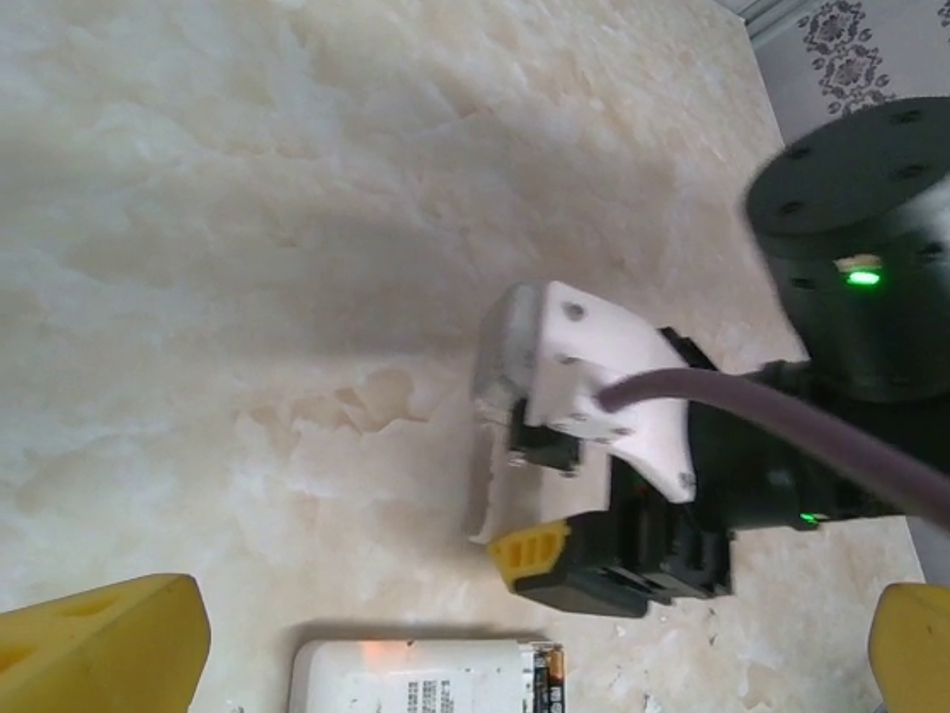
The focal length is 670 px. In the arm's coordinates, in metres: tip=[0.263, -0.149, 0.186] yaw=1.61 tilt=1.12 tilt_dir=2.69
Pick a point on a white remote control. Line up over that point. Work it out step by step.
White remote control: pixel (409, 703)
Where the gripper would land: (150, 653)
Offset right in the picture ≈ 0.085 m
Offset up in the picture ≈ -0.013 m
Picture right, in the arm's axes = (cos(yaw), sin(yaw)) = (cos(1.61), sin(1.61)) = (-0.039, 0.999)
Picture up, in the arm's axes = (-sin(yaw), cos(yaw)) = (-0.999, -0.039)
Move = offset right · picture right + offset up · picture up = 0.085 · (-0.039, 0.999) + (-0.013) · (-0.999, -0.039) = (0.010, 0.085) m
Goal = tip + move = (0.263, -0.149) + (0.010, 0.085) = (0.273, -0.064) m
Length of the move = √(0.010² + 0.085²) = 0.086 m
Lined up before the move (within 0.02 m)? 0.086 ≥ 0.02, so no
